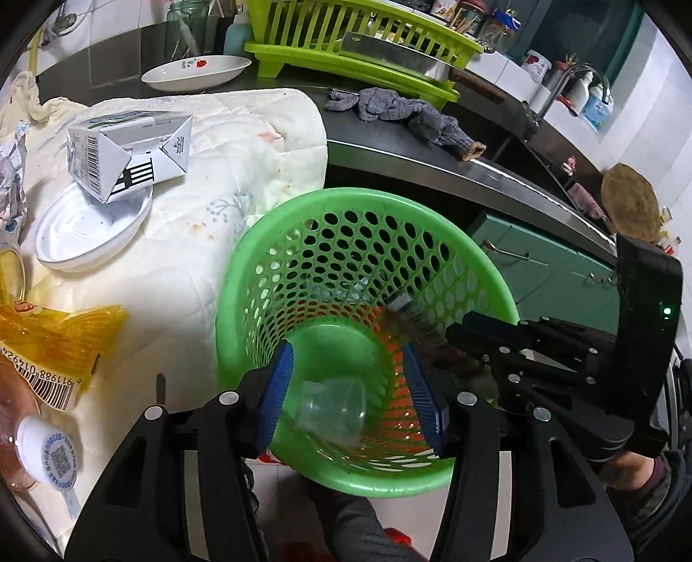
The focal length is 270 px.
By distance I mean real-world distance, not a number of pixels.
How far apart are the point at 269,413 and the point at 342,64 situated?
0.46 meters

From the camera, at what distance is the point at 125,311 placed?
0.10m

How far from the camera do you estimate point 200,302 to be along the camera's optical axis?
126 millimetres

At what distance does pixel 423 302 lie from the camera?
338 millimetres

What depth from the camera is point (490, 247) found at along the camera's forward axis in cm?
40.1

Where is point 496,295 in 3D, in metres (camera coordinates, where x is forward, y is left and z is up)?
(0.251, -0.156, -0.017)

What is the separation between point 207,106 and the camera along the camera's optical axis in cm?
22.3

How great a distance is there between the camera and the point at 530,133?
62.2cm

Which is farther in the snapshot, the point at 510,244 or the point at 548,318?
the point at 510,244

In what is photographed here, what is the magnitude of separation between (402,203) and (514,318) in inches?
6.66

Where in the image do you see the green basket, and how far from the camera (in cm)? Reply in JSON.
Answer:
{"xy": [242, 277], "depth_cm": 17.5}

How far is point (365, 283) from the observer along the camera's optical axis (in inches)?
14.45

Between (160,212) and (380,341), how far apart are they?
1.209 ft

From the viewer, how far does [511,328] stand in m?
0.16

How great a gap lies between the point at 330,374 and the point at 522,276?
17.91 inches

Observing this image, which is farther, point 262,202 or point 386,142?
point 386,142

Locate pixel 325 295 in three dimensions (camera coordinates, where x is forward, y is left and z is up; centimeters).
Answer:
(37.6, 3.3, -2.4)

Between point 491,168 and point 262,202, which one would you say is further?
point 491,168
